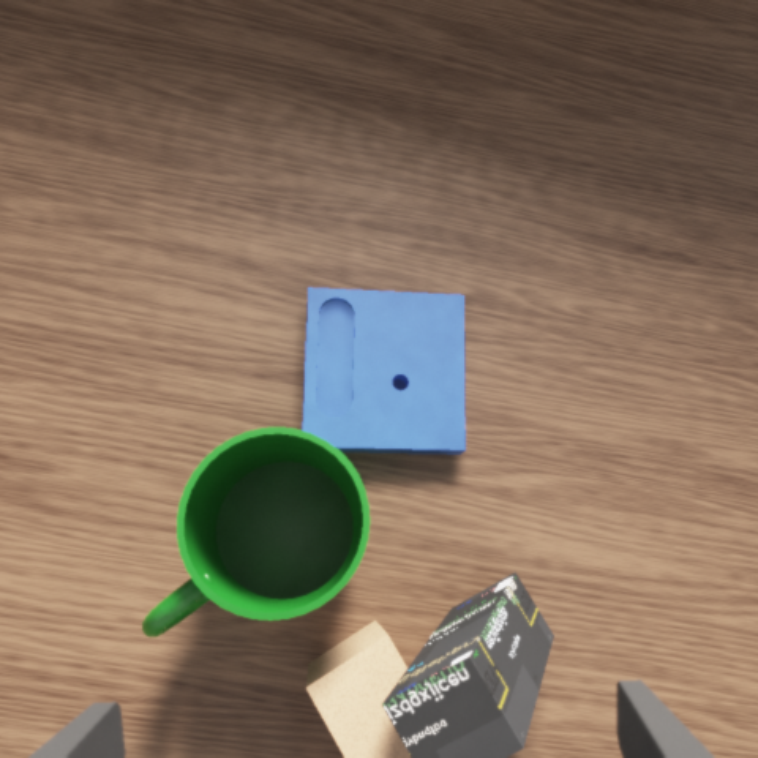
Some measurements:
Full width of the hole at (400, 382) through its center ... 1.0 centimetres
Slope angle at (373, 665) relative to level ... 0 deg
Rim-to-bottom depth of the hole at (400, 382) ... 1.3 centimetres
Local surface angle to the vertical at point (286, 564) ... 90 deg
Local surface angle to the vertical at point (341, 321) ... 90 deg
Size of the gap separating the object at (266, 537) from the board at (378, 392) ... 0.4 centimetres
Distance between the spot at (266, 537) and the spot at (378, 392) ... 10.3 centimetres
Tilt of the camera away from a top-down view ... 13 deg
